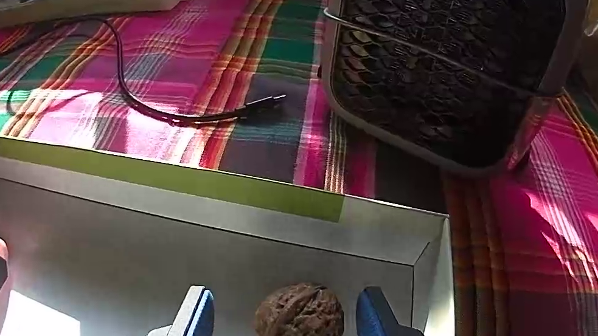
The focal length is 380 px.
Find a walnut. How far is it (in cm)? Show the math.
Pixel: (300, 322)
Edges: (257, 335), (344, 313)
Size in the image = √((344 - 257)² + (335 - 313)²) = 90 px
Physical size ≈ 2.8 cm
Depth = focal length · physical size / size in the image = 380 · 2.8 / 90 = 11.8 cm
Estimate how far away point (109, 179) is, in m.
0.147
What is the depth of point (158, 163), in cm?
13.3
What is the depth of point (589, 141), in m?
0.222
